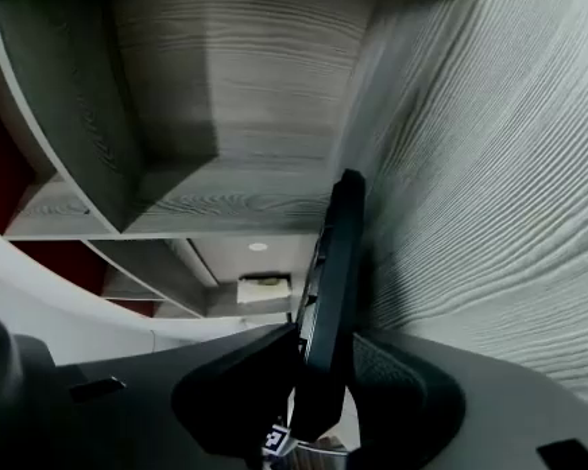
Seen from the camera, which is farther off, the spot at pixel column 196, row 55 or the keyboard near column 337, row 255? -> The spot at pixel column 196, row 55.
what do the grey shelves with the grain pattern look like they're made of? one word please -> wood
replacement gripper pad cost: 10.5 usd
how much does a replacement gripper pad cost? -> a replacement gripper pad costs 10.5 usd.
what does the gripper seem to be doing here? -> holding a keyboard on its edge
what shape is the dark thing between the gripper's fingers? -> long and thin
